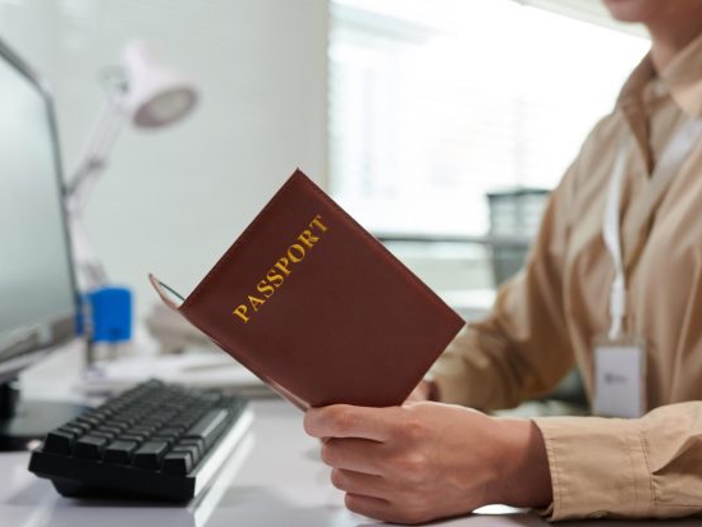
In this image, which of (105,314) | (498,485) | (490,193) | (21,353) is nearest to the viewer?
(498,485)

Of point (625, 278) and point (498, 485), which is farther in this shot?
point (625, 278)

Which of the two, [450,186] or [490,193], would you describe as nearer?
[490,193]

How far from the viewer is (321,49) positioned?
11.4ft

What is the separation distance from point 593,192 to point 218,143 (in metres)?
2.21

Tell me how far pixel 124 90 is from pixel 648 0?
49.8 inches

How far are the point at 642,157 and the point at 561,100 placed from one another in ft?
12.0

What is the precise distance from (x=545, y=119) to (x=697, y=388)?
3733mm

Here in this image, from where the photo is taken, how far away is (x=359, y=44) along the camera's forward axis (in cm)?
368

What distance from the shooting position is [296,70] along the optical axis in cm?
340

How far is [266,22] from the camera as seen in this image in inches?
131

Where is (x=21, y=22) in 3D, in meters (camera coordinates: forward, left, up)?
(2.73, 1.10, 0.80)

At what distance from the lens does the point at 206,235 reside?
3.16 metres

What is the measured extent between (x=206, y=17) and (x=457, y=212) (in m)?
1.59

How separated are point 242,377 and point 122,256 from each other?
1806 millimetres

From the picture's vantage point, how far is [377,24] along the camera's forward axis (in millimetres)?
3723

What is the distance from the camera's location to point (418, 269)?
3978mm

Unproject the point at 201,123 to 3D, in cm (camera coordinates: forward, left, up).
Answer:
(315, 58, 54)

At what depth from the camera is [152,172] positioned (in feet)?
9.91

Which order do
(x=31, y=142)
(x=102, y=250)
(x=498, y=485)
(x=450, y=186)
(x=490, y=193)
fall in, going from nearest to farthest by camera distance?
(x=498, y=485) < (x=31, y=142) < (x=490, y=193) < (x=102, y=250) < (x=450, y=186)

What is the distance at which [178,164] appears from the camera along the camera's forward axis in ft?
10.1

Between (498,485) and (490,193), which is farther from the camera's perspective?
(490,193)

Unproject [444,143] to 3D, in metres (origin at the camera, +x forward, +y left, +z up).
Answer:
(4.01, -0.46, 0.59)
